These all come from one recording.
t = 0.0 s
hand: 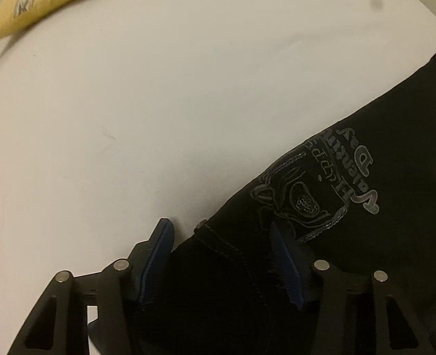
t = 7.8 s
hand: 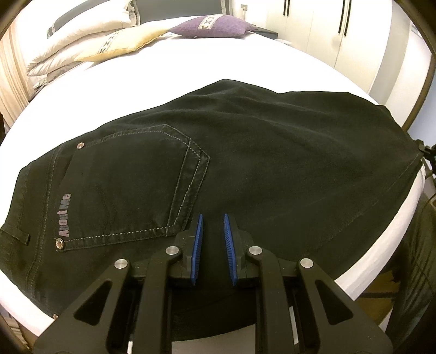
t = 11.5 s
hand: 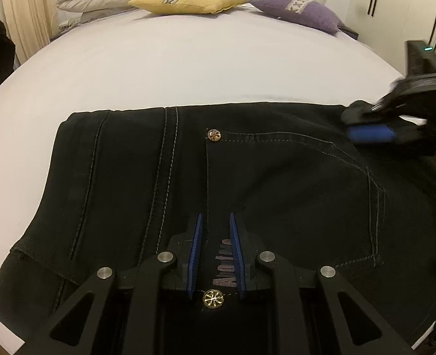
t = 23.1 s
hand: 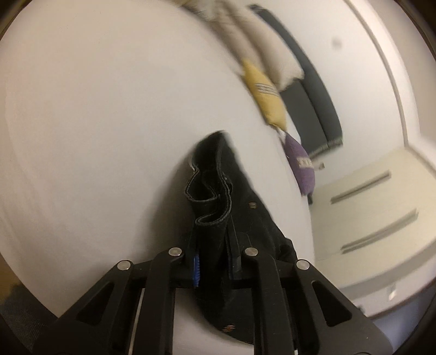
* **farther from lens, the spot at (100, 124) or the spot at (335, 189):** the spot at (335, 189)
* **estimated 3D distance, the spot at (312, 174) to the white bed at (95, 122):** 124cm
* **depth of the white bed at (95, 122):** 15cm
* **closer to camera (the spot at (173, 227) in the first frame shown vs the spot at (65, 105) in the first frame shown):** the spot at (173, 227) in the first frame shown
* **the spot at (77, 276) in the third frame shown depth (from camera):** 10cm
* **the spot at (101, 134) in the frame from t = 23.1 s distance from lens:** 15cm
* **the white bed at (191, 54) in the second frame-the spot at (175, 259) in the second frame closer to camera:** the spot at (175, 259) in the second frame
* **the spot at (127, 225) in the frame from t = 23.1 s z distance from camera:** 14cm
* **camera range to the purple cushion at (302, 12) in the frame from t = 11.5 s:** 67cm
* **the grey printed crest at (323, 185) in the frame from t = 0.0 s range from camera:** 12cm
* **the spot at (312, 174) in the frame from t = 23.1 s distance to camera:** 107cm
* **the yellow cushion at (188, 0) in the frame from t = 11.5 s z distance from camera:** 59cm
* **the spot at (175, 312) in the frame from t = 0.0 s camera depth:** 10cm
